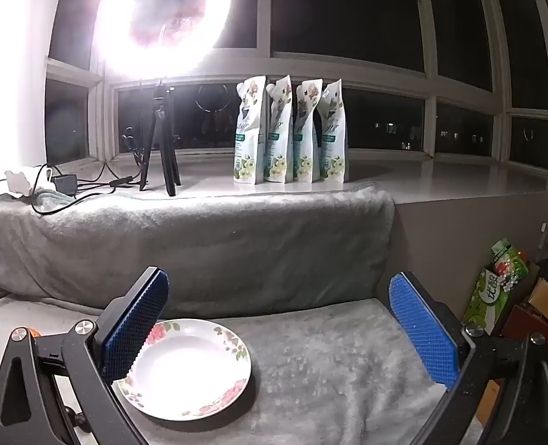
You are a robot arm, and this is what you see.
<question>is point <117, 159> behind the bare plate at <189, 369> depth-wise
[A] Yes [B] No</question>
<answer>[A] Yes</answer>
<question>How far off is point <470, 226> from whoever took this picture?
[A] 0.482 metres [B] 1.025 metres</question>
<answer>[A] 0.482 metres</answer>
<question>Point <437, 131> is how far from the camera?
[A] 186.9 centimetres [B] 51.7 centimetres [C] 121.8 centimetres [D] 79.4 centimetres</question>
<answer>[C] 121.8 centimetres</answer>
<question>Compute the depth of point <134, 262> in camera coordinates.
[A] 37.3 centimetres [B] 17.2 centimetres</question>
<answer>[A] 37.3 centimetres</answer>
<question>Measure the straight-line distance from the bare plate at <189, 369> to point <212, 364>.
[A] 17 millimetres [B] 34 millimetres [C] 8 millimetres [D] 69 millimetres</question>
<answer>[B] 34 millimetres</answer>
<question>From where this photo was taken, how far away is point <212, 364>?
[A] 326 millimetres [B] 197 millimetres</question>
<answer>[A] 326 millimetres</answer>
